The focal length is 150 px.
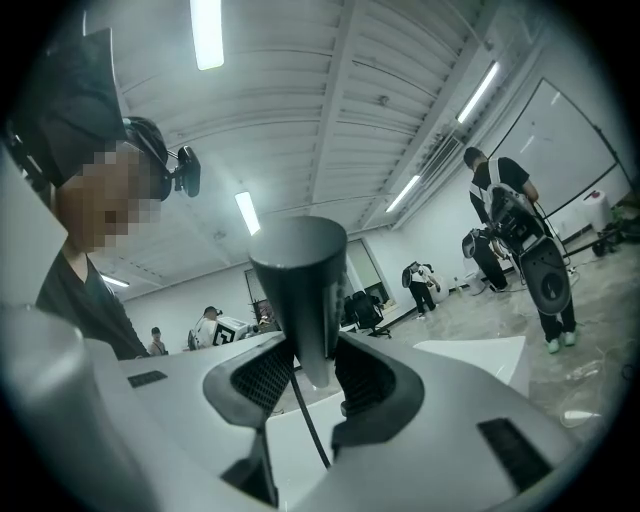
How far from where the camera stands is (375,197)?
2.804m

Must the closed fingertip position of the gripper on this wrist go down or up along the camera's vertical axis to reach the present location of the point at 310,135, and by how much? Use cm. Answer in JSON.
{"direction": "up", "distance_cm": 144.4}

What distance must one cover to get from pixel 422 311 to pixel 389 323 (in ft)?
2.701

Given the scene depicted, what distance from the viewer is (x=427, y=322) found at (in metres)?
2.341

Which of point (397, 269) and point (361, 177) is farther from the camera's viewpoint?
point (397, 269)

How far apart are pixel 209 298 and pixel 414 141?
195.73 inches

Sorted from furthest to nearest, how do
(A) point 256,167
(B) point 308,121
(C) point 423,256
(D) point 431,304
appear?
(C) point 423,256 > (D) point 431,304 > (A) point 256,167 > (B) point 308,121

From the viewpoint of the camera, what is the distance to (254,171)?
159.4 cm

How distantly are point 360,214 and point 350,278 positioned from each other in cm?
162.8

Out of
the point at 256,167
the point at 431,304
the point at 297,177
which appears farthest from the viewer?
the point at 431,304

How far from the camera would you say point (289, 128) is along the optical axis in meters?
1.269

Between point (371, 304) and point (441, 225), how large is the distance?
2.612 meters

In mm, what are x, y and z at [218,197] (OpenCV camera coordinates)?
(-1314, -804, 1682)

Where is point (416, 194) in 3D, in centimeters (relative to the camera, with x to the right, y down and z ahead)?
(239.8, -158.8, 317.5)

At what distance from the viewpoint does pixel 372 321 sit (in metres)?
2.899

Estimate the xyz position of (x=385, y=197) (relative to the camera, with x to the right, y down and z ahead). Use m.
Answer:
(1.388, -1.285, 2.878)

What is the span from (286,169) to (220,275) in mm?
2806

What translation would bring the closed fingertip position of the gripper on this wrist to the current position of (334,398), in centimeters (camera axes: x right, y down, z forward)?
(9.4, 73.4, 56.1)

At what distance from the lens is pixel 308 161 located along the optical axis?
1.751 metres

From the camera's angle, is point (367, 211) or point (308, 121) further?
point (367, 211)

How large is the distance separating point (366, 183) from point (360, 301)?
2500 mm

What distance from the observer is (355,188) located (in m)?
2.608

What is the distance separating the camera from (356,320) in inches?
131.32

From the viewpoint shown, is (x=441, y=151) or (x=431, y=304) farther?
(x=431, y=304)

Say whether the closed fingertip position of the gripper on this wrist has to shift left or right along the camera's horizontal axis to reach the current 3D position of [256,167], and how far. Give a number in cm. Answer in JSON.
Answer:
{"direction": "left", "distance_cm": 73.4}

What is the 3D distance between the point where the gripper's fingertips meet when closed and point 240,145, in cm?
184.1

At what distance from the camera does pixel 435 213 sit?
314.3cm
